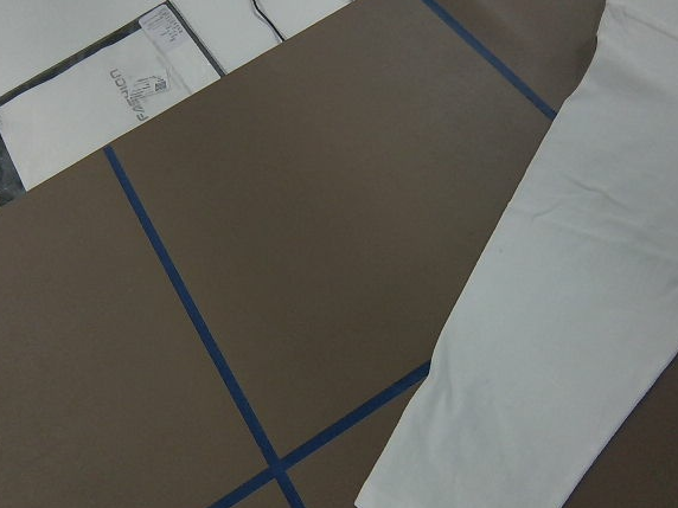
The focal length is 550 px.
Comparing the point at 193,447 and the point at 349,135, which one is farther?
the point at 349,135

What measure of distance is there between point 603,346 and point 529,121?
23.3 centimetres

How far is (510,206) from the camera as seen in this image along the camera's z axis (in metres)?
0.521

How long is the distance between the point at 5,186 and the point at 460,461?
2.221ft

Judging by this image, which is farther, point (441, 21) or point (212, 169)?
point (441, 21)

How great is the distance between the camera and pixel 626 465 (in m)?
0.422

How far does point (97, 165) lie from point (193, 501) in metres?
0.370

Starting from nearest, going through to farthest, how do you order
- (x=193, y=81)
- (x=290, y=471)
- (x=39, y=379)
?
(x=290, y=471) < (x=39, y=379) < (x=193, y=81)

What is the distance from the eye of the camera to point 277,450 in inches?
18.05

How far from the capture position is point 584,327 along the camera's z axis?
467 mm

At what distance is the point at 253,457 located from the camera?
459 millimetres

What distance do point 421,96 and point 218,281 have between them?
0.939 feet

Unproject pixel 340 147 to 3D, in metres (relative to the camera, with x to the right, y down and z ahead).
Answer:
(0.002, -0.111, 0.574)

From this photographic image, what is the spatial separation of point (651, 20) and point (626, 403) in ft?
1.329

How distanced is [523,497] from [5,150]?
2.541 feet

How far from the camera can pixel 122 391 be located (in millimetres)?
496

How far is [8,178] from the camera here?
29.28 inches

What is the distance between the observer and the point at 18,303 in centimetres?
54.6

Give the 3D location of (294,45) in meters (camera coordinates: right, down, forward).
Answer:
(-0.052, -0.241, 0.639)

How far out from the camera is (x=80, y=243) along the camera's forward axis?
0.565 m

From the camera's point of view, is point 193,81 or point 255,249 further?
point 193,81

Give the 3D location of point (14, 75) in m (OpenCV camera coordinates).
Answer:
(-0.492, -0.272, 0.824)

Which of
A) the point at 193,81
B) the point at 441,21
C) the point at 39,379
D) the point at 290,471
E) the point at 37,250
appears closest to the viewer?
the point at 290,471
